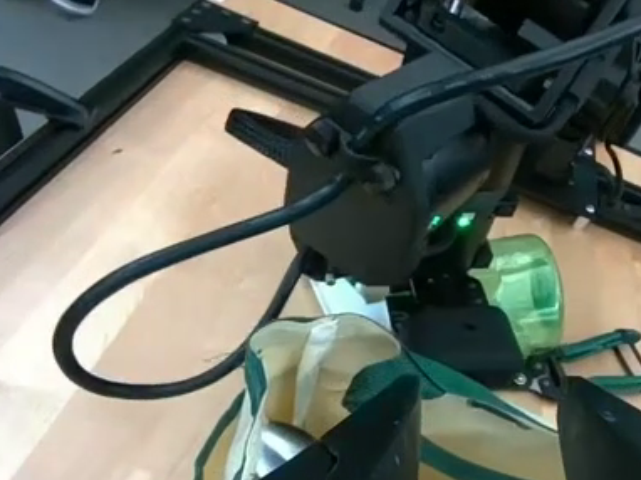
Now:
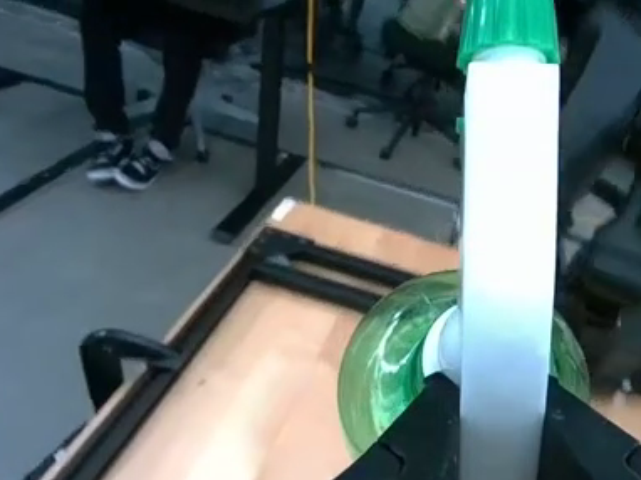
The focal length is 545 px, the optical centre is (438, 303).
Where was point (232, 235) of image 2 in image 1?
hidden
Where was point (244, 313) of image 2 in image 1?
[171, 89]
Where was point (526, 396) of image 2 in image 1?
moved
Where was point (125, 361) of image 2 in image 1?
[19, 110]
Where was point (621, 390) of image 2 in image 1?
[583, 218]
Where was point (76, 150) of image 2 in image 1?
out of view
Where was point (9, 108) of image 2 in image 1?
out of view
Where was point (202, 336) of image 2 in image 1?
[118, 101]
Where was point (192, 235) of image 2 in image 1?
hidden
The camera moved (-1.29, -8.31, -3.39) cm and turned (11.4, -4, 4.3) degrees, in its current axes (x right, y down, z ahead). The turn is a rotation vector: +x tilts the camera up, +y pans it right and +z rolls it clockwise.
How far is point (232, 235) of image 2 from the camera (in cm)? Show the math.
In image 1: hidden, so can't triangulate
Depth by eye ≈ 198.0 cm
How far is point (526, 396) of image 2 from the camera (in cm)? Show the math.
In image 1: it moved, so can't triangulate
Depth by eye ≈ 8.8 cm
